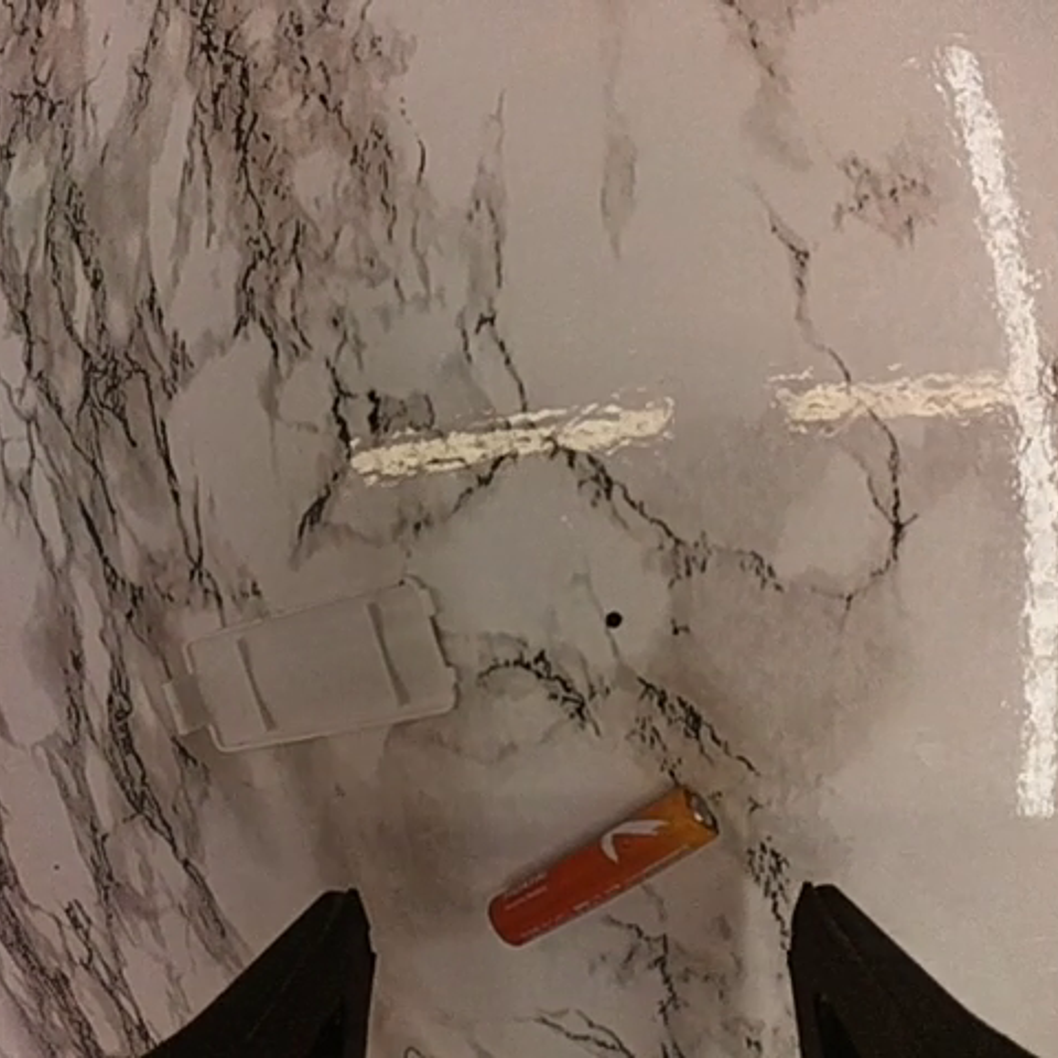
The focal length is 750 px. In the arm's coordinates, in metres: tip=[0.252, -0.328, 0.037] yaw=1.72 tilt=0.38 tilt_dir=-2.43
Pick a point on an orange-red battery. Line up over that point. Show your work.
Orange-red battery: pixel (677, 825)
Where the gripper would land: (606, 859)
Error right in the image ≈ 0.011 m
Error up in the image ≈ 0.006 m
Image right, in the arm's axes = (cos(yaw), sin(yaw)) = (cos(1.72), sin(1.72)) = (-0.149, 0.989)
Image up, in the arm's axes = (-sin(yaw), cos(yaw)) = (-0.989, -0.149)
Move = error right · image right + error up · image up = 0.011 · (-0.149, 0.989) + 0.006 · (-0.989, -0.149) = (-0.008, 0.010) m
Target = tip + move = (0.252, -0.328) + (-0.008, 0.010) = (0.244, -0.318) m
Distance to move = √((-0.008)² + 0.010²) = 0.013 m
Already lined up (within 0.02 m)? 0.013 < 0.02, so yes
